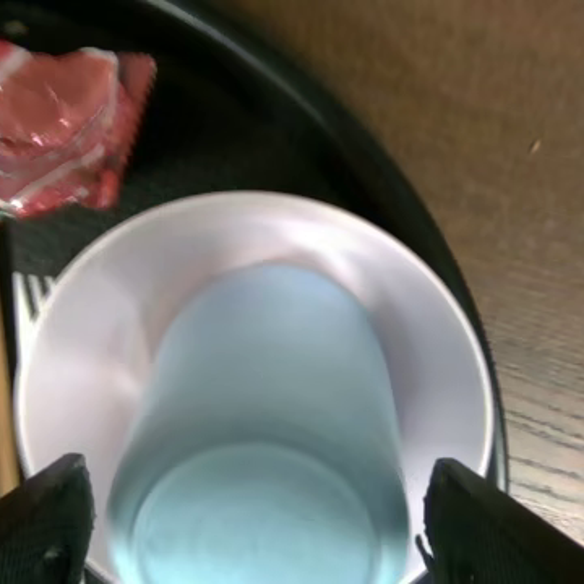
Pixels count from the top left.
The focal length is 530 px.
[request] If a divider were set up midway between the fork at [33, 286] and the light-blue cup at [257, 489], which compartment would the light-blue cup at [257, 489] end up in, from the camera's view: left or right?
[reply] right
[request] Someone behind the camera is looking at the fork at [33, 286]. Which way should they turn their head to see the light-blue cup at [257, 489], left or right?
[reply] right
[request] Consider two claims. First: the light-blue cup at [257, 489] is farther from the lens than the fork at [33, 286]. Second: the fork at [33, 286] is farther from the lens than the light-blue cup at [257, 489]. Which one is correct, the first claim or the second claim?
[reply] the second claim
